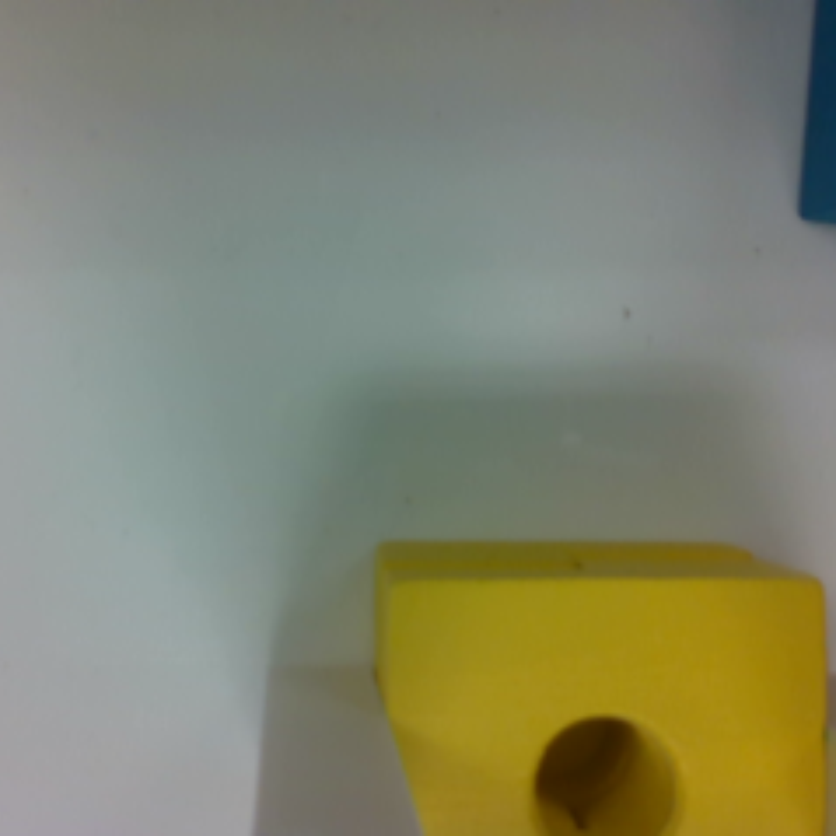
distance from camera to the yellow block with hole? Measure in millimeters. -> 124
